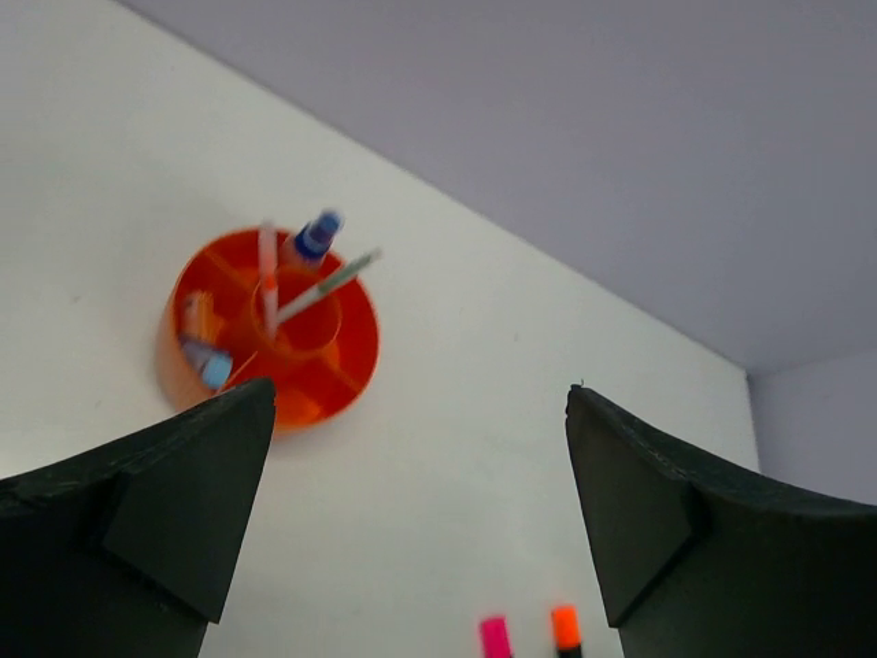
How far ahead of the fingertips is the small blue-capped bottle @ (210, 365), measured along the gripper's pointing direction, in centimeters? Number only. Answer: 11.8
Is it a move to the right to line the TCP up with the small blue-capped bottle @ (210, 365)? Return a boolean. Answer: False
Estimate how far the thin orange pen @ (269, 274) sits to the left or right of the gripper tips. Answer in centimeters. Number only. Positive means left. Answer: 10.2
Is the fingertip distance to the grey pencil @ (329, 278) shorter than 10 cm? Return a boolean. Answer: False
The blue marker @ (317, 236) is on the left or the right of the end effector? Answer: left
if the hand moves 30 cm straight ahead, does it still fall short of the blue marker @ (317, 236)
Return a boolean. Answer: False
